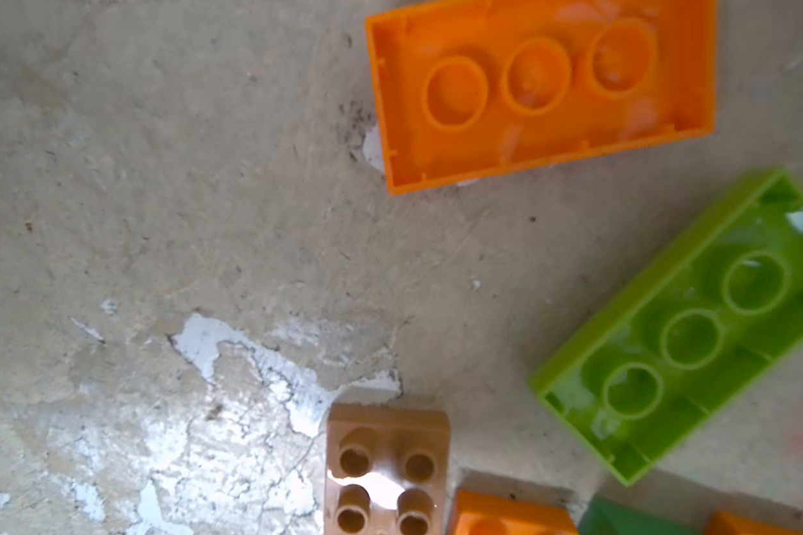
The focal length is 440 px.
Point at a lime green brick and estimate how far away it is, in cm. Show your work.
Location: (761, 271)
Opposite edges: (648, 266), (749, 383)
Apparent size = √((749 - 648)² + (383 - 266)²) = 155 px
Actual size ≈ 3.3 cm
Distance = focal length · actual size / apparent size = 440 · 3.3 / 155 = 9.4 cm
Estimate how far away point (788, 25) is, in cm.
9.1
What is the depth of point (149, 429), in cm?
12.6
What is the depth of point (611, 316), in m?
0.098
